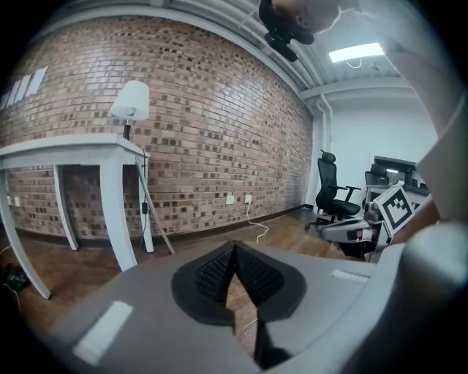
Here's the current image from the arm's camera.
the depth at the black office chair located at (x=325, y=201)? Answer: 1204 mm
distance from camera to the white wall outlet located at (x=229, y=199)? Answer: 1145 mm
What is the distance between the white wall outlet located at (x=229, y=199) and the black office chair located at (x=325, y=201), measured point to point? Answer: 1265 mm
